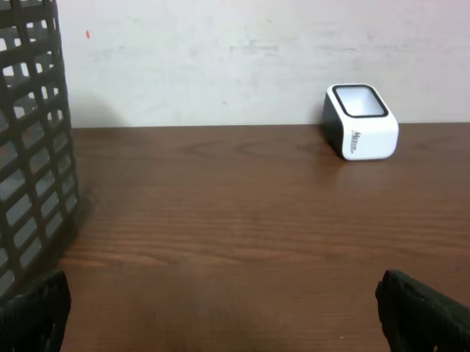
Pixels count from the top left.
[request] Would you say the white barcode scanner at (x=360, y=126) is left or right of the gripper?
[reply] Right.
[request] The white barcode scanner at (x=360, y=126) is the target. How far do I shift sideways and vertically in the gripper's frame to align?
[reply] Right: 0.210 m / down: 0.071 m.
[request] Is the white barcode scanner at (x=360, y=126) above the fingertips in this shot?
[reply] Yes.
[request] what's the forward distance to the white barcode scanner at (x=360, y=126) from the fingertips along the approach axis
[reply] About 0.389 m.
